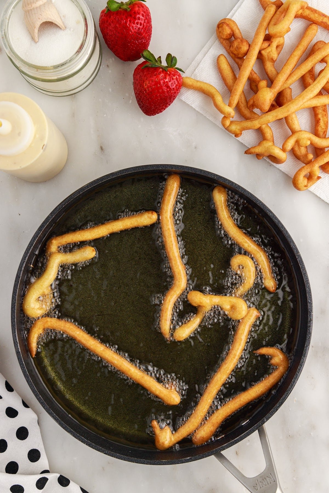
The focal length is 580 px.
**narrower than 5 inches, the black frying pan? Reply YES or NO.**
NO

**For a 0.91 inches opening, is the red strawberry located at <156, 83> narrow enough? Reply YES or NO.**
NO

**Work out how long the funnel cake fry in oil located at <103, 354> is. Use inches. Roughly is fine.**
6 inches

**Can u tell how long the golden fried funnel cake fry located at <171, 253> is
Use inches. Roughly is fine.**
6 inches

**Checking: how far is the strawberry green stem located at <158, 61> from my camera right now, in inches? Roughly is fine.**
21 inches

